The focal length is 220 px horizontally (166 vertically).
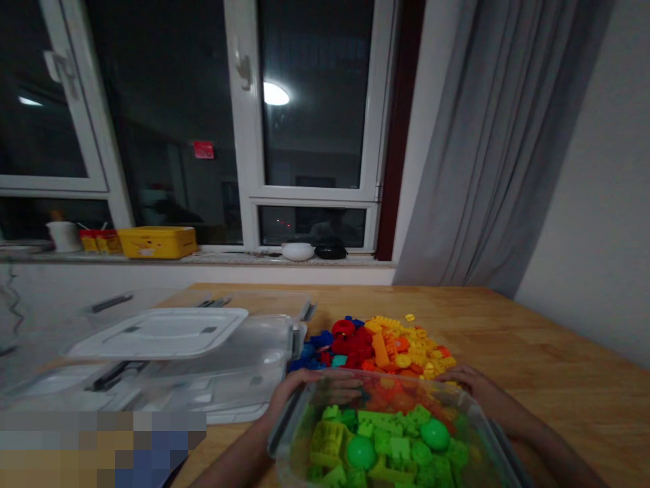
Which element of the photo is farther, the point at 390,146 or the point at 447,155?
the point at 390,146

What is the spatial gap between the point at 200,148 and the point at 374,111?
749 mm

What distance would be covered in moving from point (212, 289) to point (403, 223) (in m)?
0.803

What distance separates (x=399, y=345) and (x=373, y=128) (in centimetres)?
103.6

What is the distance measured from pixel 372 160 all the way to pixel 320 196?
305 mm

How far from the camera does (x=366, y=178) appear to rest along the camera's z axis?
0.948 metres

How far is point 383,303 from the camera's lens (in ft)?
2.588

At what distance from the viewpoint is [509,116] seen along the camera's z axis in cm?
66.0

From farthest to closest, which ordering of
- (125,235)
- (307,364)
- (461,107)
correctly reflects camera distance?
(125,235)
(461,107)
(307,364)

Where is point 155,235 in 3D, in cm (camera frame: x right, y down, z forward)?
(-63.4, -4.2, 89.2)

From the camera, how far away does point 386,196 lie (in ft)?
2.814

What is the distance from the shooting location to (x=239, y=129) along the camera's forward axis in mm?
898

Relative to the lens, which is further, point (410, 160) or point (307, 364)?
point (410, 160)

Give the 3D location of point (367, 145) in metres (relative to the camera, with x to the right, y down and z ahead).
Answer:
(0.184, -0.554, 0.909)

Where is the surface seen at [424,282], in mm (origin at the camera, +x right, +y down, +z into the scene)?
(457, 236, 950)

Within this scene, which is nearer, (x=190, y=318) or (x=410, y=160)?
(x=190, y=318)

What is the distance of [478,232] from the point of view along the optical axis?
0.815 metres

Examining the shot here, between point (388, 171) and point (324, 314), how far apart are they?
74.2cm

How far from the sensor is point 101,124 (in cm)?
93.5

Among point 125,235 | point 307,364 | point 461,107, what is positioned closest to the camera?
point 307,364

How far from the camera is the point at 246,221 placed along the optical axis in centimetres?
102.4

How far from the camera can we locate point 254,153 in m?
0.917

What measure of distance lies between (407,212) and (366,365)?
0.696 metres
